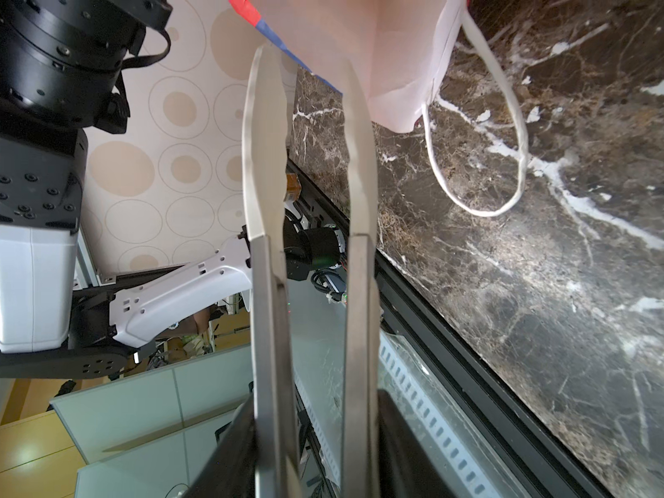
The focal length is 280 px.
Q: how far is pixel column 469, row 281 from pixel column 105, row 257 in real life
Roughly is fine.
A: 711 millimeters
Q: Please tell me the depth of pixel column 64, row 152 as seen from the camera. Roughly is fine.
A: 181 millimeters
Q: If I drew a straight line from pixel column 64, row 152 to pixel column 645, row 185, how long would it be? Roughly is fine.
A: 365 millimeters
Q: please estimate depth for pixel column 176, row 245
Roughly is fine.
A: 660 millimeters
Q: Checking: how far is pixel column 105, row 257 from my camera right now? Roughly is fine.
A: 595 millimeters
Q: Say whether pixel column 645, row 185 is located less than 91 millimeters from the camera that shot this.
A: nope
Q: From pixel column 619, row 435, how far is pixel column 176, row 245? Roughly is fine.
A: 746 millimeters
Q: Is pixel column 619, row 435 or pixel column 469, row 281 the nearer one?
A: pixel column 619, row 435
